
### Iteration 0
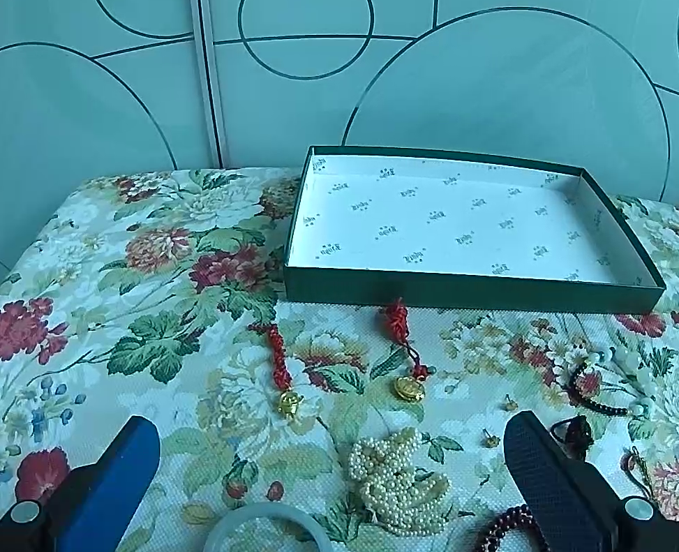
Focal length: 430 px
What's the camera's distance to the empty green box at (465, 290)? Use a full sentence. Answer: The distance between the lens and the empty green box at (465, 290) is 31.2 cm.
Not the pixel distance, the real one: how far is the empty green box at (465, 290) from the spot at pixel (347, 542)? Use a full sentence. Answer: Between the empty green box at (465, 290) and the spot at pixel (347, 542), the distance is 19.7 cm.
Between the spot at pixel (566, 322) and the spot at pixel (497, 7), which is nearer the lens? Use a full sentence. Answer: Of the spot at pixel (566, 322) and the spot at pixel (497, 7), the one nearer the lens is the spot at pixel (566, 322).
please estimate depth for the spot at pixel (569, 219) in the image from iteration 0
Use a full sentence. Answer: The distance between the camera and the spot at pixel (569, 219) in the image from iteration 0 comes out to 42.6 cm.

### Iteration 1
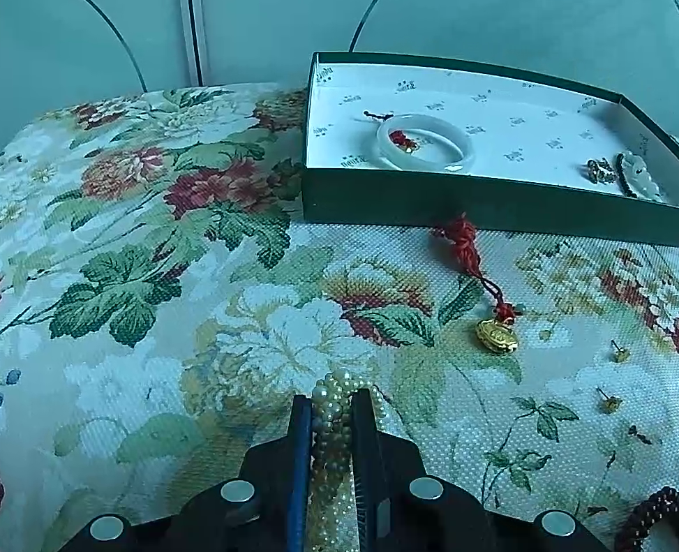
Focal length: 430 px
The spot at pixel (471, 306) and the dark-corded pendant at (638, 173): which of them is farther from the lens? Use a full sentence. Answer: Of the spot at pixel (471, 306) and the dark-corded pendant at (638, 173), the more distant from the viewpoint is the dark-corded pendant at (638, 173).
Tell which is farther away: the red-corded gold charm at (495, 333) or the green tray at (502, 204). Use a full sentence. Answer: Of the red-corded gold charm at (495, 333) and the green tray at (502, 204), the more distant from the viewpoint is the green tray.
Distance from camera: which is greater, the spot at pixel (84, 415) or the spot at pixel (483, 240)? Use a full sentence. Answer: Of the spot at pixel (84, 415) and the spot at pixel (483, 240), the more remote from the camera is the spot at pixel (483, 240).
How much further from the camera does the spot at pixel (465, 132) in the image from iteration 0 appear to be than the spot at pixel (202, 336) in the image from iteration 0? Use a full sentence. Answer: With the spot at pixel (202, 336) in the image from iteration 0 set to zero depth, the spot at pixel (465, 132) in the image from iteration 0 sits at 19.5 cm.
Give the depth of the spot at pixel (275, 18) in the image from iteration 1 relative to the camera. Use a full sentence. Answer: The photo places the spot at pixel (275, 18) in the image from iteration 1 at a depth of 37.7 cm.
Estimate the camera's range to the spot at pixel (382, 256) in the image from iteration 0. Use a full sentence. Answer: The spot at pixel (382, 256) in the image from iteration 0 sits 37.1 cm from the camera.
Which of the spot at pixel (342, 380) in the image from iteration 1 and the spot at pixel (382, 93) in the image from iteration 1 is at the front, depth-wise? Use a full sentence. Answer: Comparing the spot at pixel (342, 380) in the image from iteration 1 and the spot at pixel (382, 93) in the image from iteration 1, the smaller distance from the camera belongs to the spot at pixel (342, 380) in the image from iteration 1.
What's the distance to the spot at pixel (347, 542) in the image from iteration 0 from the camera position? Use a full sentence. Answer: The z-distance from the camera to the spot at pixel (347, 542) in the image from iteration 0 is 19.7 cm.
